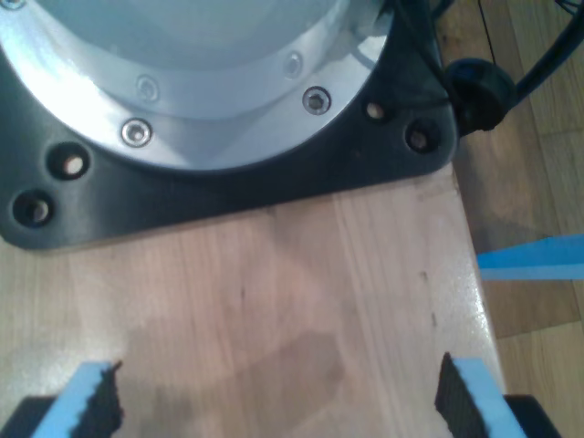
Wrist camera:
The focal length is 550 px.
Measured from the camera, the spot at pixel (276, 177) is 16 centimetres away.
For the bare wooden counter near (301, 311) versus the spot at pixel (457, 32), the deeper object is the spot at pixel (457, 32).
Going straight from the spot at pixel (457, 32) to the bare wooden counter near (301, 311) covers 102 centimetres.
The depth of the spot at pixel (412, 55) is 18 centimetres.
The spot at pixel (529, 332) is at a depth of 100 centimetres.
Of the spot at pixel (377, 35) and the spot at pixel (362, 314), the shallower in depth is the spot at pixel (377, 35).
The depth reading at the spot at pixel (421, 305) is 19 centimetres.
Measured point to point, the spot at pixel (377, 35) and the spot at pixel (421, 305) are 9 centimetres apart.
